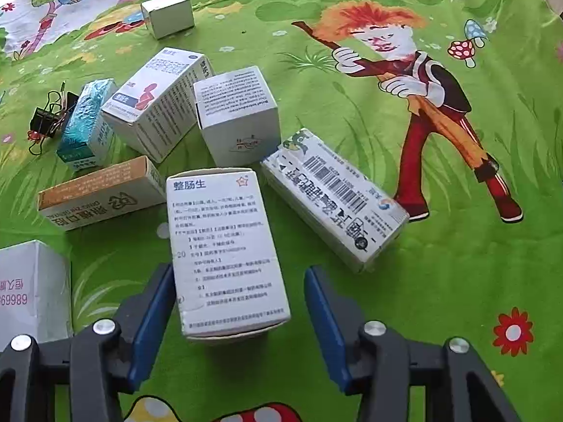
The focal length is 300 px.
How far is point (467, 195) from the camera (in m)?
0.146
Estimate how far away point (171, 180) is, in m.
0.124
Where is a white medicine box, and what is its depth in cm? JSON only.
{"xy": [237, 116], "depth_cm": 14.7}
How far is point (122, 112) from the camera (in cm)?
16.4
